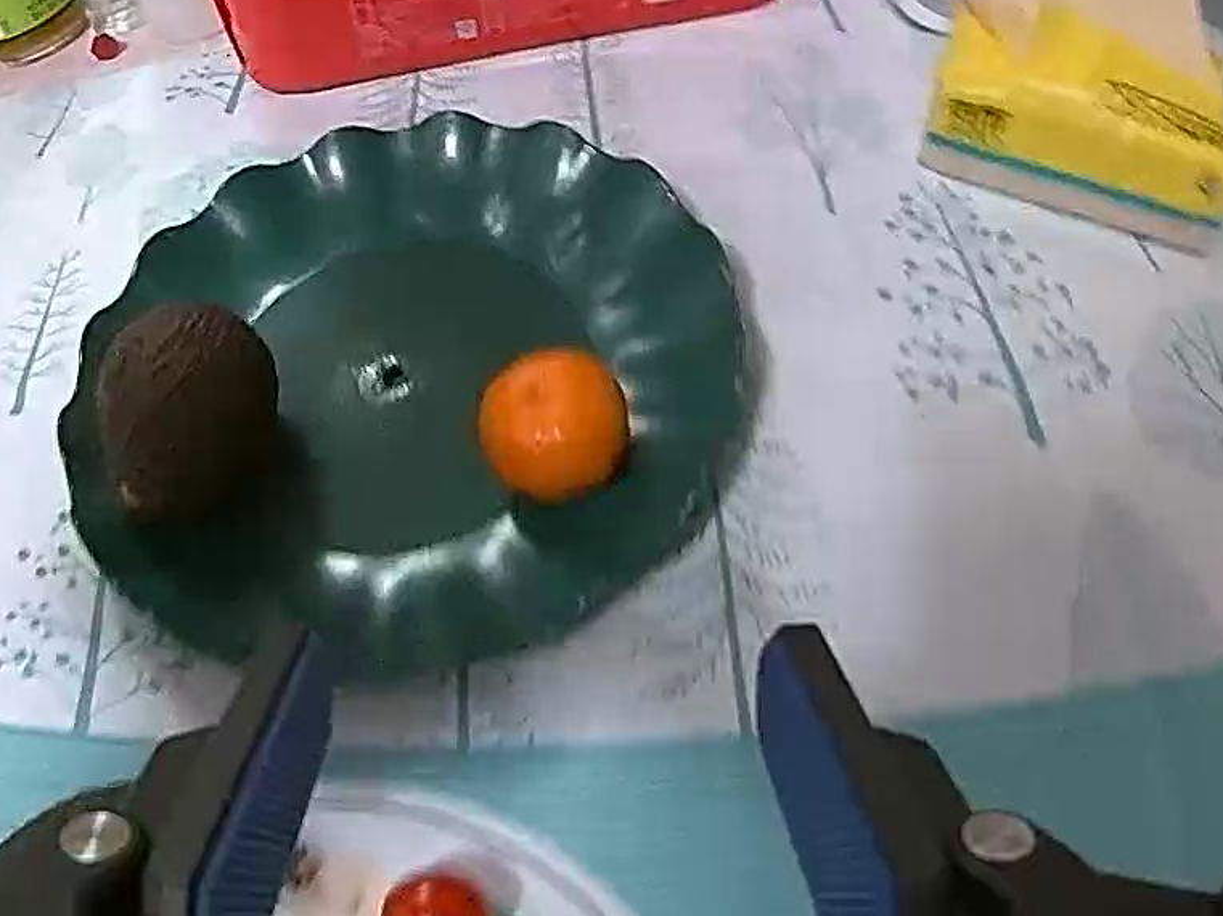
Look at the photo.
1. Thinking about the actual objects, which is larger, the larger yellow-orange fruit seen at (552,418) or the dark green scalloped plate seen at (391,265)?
the dark green scalloped plate
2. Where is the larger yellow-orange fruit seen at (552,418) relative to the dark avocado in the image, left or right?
right
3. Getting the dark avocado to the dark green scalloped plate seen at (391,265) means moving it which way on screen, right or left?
right
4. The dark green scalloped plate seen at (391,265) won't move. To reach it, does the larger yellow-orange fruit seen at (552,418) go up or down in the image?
up
